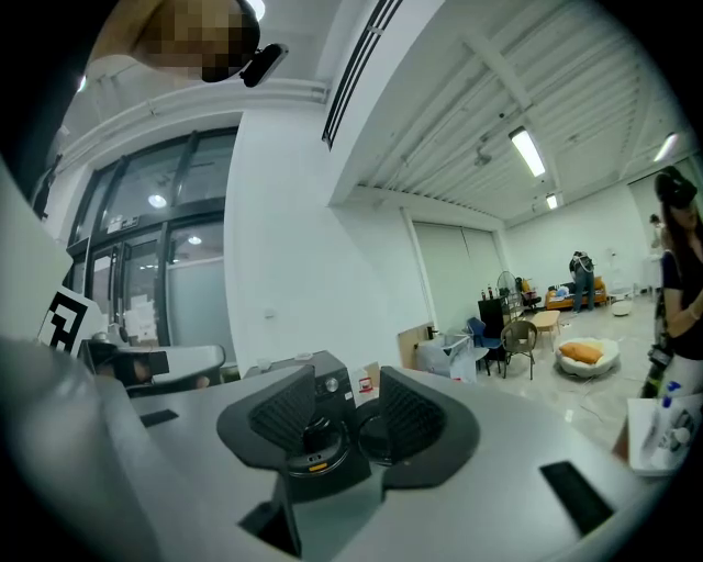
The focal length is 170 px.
What's the depth of the point at [358, 199] in this frame?
1.85 m
Estimate the camera's range to the point at [406, 208].
2.15 m
Tell me the distance from the viewpoint to the point at [375, 350].
1.64 m
distance from camera to the point at [248, 291]?
1.34 m
What is the distance between the camera and the point at [501, 304]?
1.88 m
